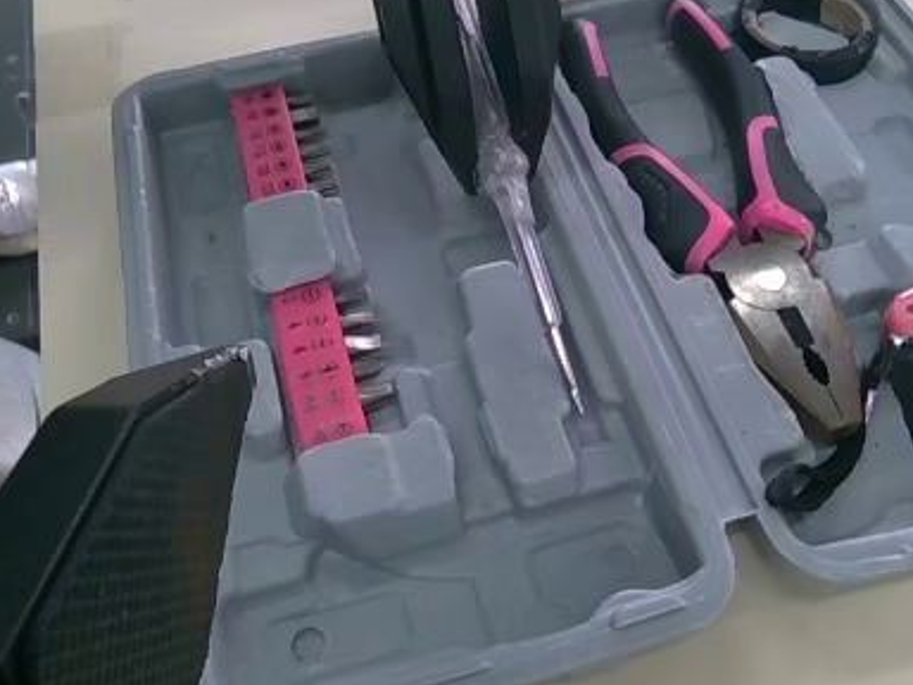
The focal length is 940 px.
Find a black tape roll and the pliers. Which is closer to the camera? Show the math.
Black tape roll: at (804, 1), depth ≈ 30.9 cm
Pliers: at (785, 310), depth ≈ 23.0 cm
Compare the depths: 23.0 < 30.9
Closer: pliers
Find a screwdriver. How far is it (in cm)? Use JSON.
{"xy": [500, 158], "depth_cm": 23.7}
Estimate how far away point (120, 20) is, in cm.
32.8
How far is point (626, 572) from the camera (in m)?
0.200
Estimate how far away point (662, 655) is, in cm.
19.6
